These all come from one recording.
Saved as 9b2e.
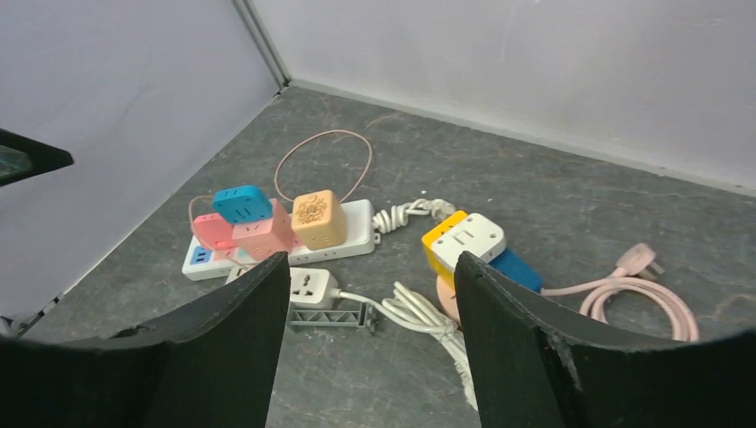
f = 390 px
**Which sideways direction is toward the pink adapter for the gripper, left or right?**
left

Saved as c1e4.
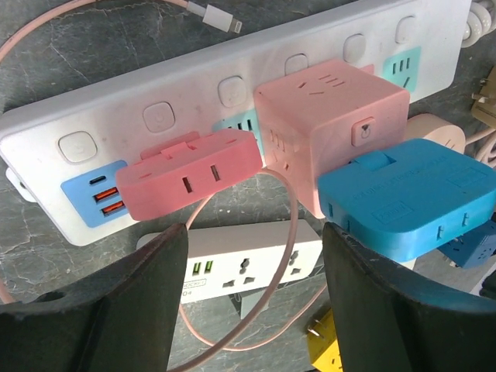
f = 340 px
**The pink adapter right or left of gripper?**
right

